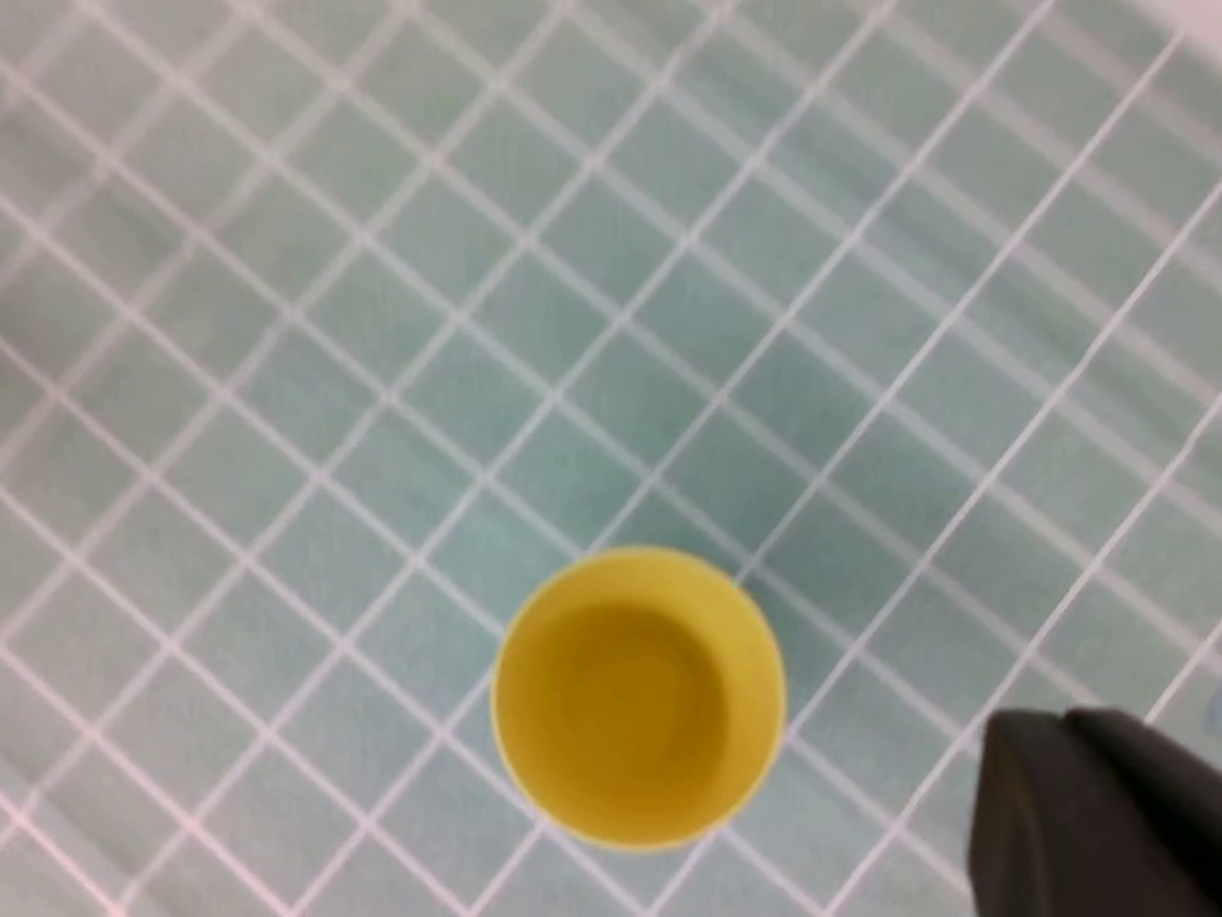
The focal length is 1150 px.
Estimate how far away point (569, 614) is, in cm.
36.1
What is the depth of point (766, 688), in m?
0.331
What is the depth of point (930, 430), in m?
0.445
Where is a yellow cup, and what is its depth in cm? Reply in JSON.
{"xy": [638, 682], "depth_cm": 39.6}
